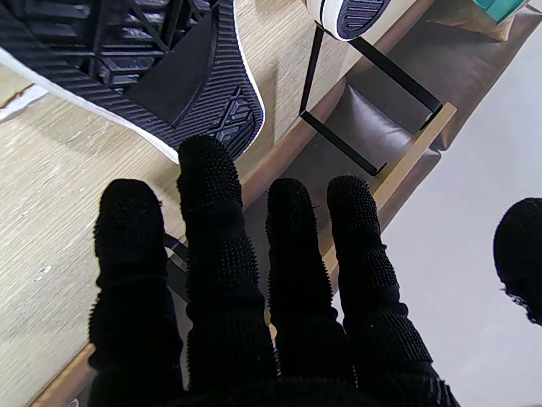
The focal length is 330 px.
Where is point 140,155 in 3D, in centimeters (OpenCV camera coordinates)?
(-9.7, -3.6, 25.6)

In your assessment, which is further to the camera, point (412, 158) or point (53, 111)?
point (412, 158)

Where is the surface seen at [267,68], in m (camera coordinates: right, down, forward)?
(-0.002, -0.129, 0.319)

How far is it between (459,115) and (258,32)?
1.467ft

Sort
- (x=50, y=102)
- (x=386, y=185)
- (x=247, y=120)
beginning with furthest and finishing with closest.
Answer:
1. (x=386, y=185)
2. (x=247, y=120)
3. (x=50, y=102)

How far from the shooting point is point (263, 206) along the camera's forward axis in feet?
1.697

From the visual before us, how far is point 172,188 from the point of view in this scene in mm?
344

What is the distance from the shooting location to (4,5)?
7.4 cm

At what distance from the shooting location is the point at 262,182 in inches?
20.73

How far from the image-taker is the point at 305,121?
0.517 metres

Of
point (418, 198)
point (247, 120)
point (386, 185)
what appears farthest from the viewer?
point (418, 198)

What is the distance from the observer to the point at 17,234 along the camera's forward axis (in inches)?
8.24

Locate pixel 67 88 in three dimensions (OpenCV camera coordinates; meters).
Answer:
(-0.058, -0.033, 0.098)

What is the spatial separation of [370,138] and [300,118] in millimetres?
124

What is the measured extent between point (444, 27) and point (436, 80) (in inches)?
4.56

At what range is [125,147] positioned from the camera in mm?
234

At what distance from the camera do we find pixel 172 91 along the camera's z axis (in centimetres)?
13.3

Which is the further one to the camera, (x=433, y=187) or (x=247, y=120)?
(x=433, y=187)

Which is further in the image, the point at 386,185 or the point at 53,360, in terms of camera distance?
the point at 53,360

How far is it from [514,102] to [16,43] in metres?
0.698

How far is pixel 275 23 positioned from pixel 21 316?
0.313m

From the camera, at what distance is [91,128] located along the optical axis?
0.195 meters

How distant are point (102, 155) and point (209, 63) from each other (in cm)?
12.1
